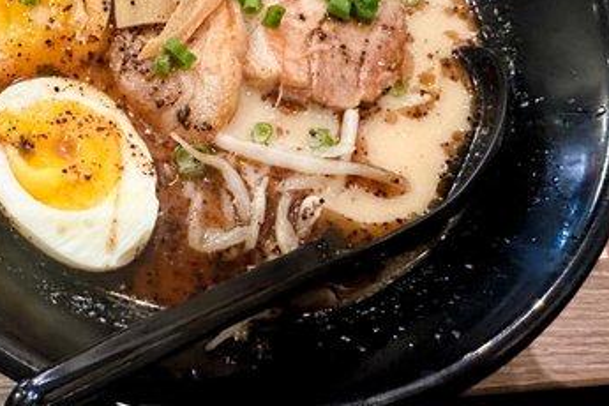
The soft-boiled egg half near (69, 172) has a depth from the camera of 40.8 cm.
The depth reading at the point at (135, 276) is 41.2 cm.
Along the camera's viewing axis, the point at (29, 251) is 40.9 cm out.
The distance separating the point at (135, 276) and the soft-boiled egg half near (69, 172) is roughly 3.9 cm.
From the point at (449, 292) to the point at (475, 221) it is 2.8 cm.
